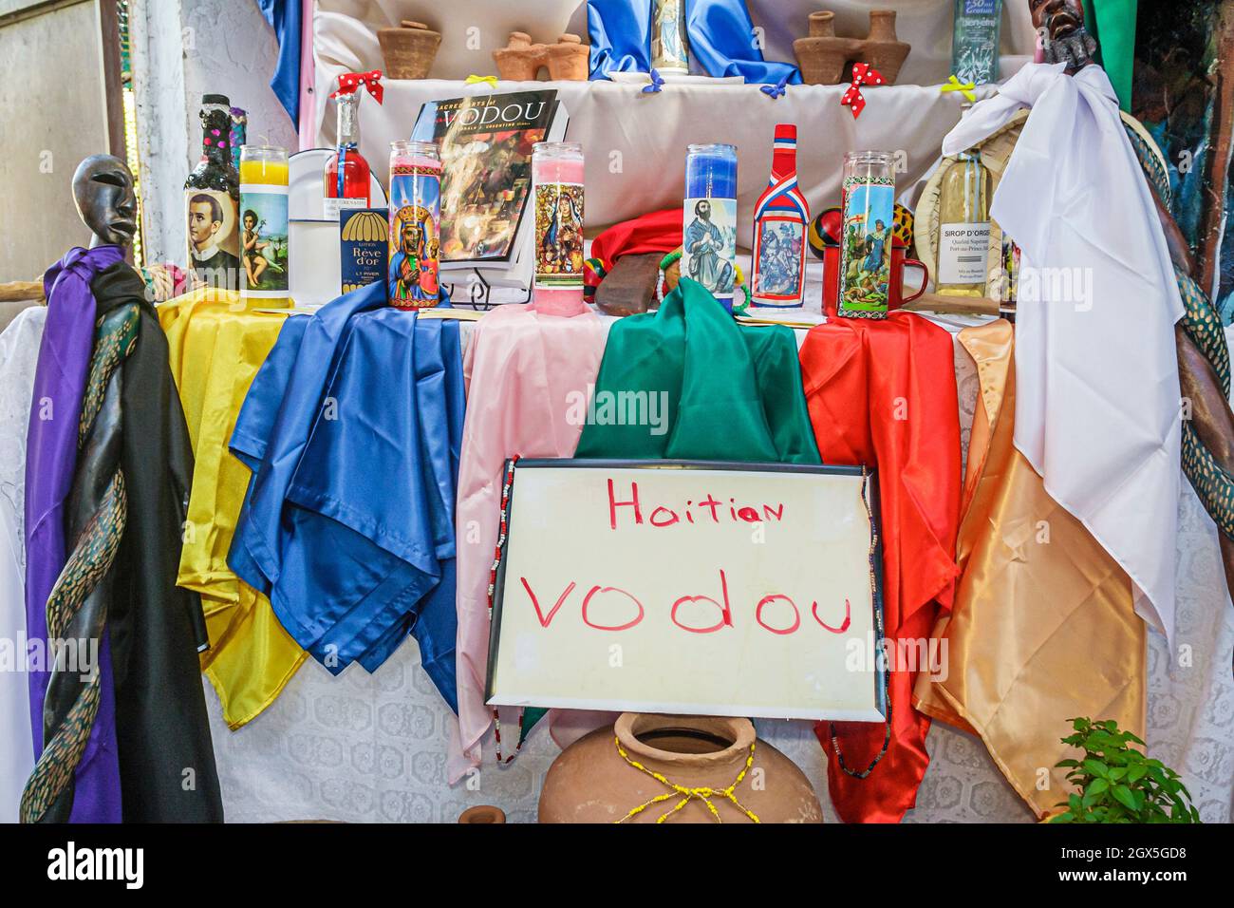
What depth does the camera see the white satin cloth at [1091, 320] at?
around 1.4 metres
